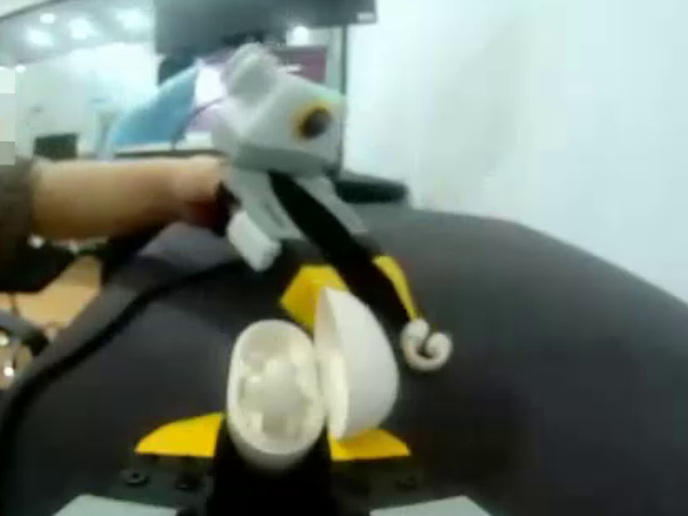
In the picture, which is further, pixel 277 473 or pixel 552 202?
pixel 552 202

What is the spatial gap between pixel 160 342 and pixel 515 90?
0.894 metres

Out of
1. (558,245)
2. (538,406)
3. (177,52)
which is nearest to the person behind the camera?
(538,406)

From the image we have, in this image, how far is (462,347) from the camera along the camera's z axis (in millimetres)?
201

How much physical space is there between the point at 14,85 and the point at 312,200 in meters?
3.609

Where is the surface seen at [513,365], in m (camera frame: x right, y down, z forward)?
(0.101, 0.060, 0.182)

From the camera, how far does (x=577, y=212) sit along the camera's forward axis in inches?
23.13

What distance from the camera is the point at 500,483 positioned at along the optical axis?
101mm

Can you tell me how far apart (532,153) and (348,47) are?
5.987 ft

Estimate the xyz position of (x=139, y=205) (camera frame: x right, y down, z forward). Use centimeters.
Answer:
(-18.1, -4.8, 27.6)

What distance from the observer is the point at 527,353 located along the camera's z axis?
195 millimetres

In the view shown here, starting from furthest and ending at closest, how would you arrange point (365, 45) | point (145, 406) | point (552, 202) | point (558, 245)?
1. point (365, 45)
2. point (552, 202)
3. point (558, 245)
4. point (145, 406)

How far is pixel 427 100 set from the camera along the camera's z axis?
1.175 meters

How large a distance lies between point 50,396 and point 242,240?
127 millimetres

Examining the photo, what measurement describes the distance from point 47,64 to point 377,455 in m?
3.535

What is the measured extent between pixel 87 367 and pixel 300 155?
0.180m

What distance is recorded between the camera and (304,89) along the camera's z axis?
193 mm

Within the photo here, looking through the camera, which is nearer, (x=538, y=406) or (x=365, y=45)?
(x=538, y=406)

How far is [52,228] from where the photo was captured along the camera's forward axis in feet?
0.832

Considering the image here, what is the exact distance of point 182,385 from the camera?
13.7 cm

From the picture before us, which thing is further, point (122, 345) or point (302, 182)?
point (302, 182)

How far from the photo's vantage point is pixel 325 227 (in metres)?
0.234

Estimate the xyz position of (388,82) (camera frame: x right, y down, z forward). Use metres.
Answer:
(0.238, -0.808, 1.497)
